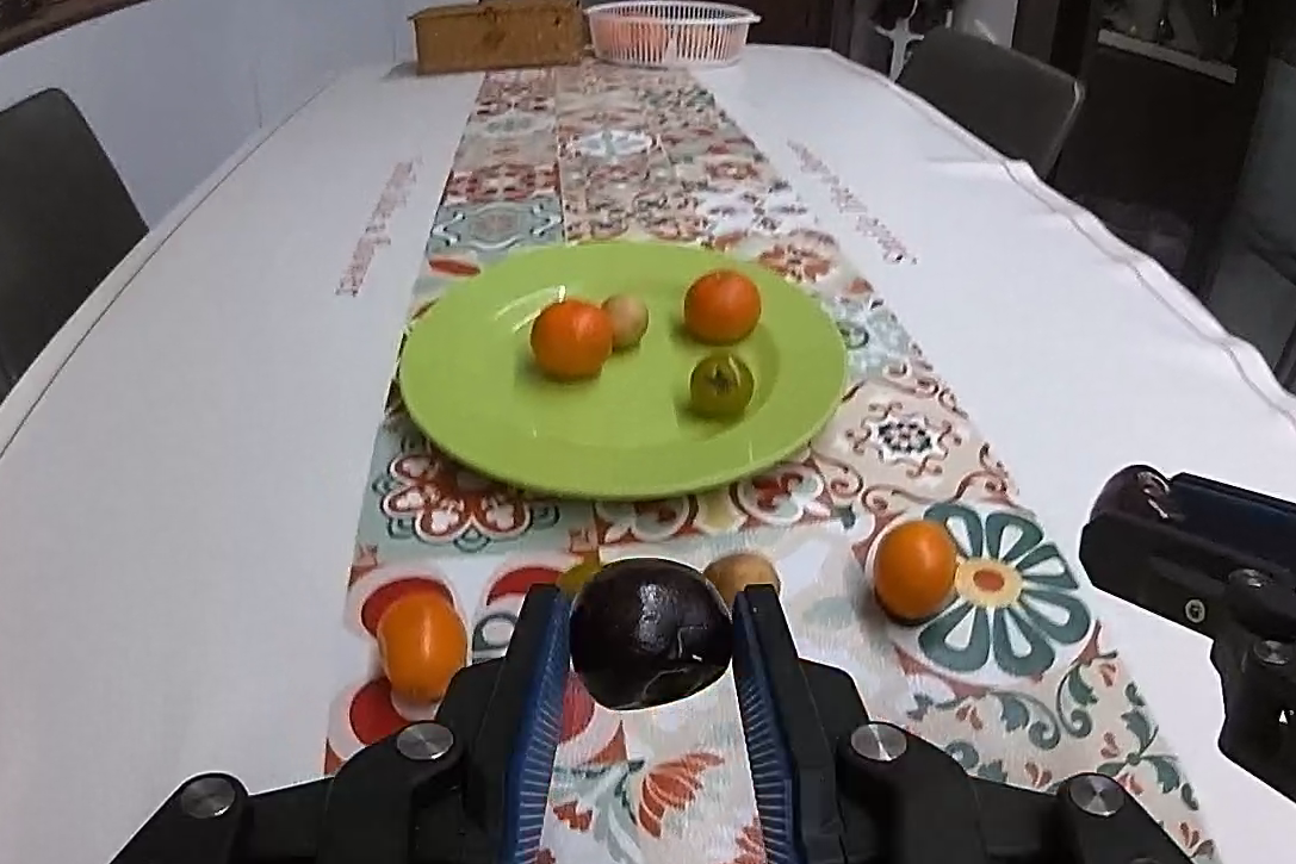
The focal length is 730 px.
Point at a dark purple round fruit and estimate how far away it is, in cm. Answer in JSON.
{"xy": [652, 634], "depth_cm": 11.5}
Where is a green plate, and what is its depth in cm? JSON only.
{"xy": [541, 443], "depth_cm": 31.9}
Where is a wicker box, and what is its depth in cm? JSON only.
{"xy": [495, 37], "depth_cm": 97.4}
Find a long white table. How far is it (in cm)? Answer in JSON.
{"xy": [124, 443], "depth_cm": 32.9}
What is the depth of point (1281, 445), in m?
0.34
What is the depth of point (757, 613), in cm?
11.1
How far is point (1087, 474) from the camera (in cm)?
31.7
